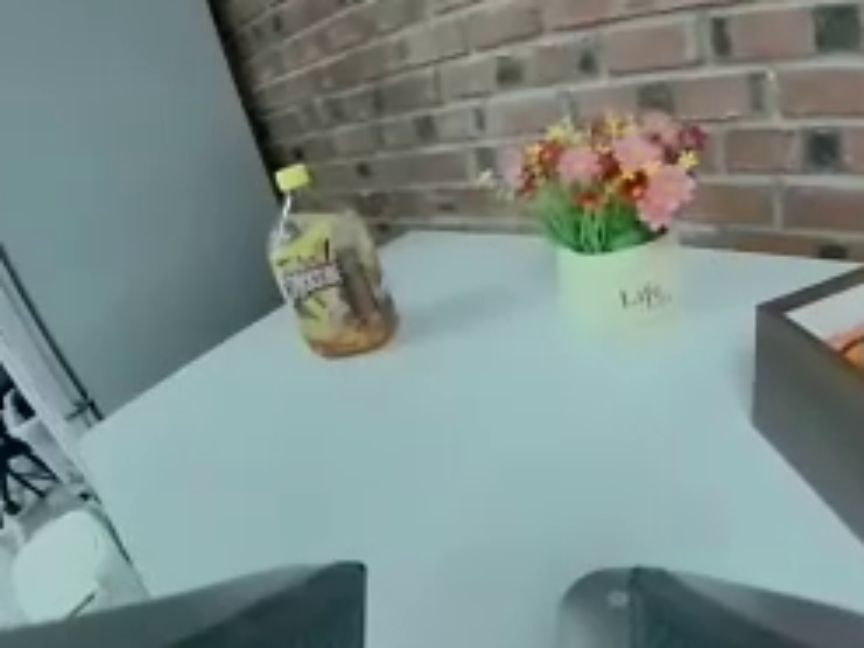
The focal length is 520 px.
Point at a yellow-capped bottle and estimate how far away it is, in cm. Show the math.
Position in the image: (320, 246)
Edge pixels: (297, 167), (352, 351)
Size in the image = √((352 − 297)² + (351 − 167)²) = 192 px
Physical size ≈ 19.7 cm
Distance from the camera = focal length × physical size / size in the image = 520 × 19.7 / 192 = 53.4 cm
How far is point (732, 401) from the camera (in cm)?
36.9
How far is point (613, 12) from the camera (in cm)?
52.6
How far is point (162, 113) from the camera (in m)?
0.808
